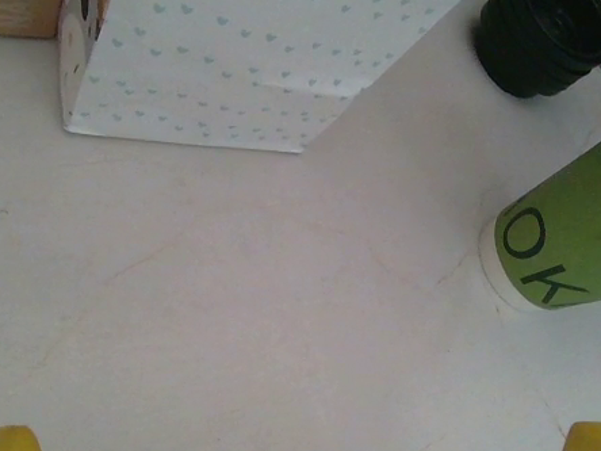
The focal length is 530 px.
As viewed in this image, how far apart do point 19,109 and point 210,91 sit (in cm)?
7.6

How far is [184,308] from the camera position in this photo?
207 millimetres

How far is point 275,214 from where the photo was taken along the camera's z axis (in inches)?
9.79

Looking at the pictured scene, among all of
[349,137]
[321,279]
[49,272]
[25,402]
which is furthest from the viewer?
[349,137]

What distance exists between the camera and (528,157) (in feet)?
1.26

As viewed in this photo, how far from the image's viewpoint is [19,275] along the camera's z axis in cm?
18.2

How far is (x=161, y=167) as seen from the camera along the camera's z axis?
0.23 m

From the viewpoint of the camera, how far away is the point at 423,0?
0.18 meters

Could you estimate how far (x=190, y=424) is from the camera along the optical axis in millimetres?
189

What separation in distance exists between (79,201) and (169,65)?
0.06 metres

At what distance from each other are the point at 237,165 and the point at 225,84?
56 mm

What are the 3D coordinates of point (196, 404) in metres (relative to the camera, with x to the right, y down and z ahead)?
(-0.039, 0.066, 0.194)

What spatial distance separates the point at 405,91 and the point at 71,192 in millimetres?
218

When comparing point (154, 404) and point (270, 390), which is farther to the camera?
point (270, 390)

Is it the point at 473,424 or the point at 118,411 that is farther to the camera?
the point at 473,424

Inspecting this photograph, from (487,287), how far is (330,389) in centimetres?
12.8

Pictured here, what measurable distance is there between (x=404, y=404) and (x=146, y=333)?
0.399 ft

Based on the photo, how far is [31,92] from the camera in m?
0.21

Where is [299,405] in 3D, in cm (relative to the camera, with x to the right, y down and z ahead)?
(0.0, 7.4, 21.5)

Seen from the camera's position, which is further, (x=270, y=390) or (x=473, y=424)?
(x=473, y=424)

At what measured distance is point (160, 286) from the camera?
0.21 metres

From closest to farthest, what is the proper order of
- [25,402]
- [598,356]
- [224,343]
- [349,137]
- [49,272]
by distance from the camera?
[25,402]
[49,272]
[224,343]
[349,137]
[598,356]

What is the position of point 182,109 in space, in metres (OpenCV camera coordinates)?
(-0.047, -0.046, 0.212)
